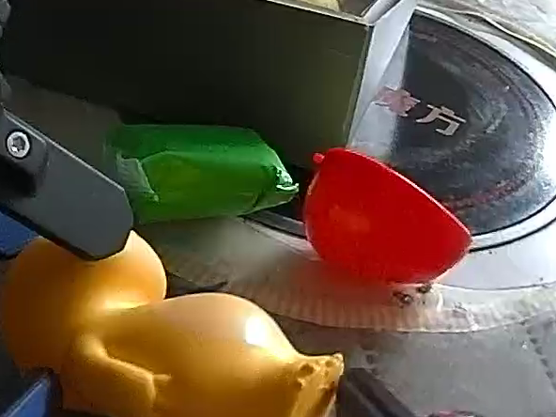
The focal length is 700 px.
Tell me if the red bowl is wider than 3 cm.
yes
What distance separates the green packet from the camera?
23.9 cm
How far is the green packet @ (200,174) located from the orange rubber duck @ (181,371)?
11.4 cm
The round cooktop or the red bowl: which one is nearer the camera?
the red bowl
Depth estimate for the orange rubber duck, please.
13.3 cm
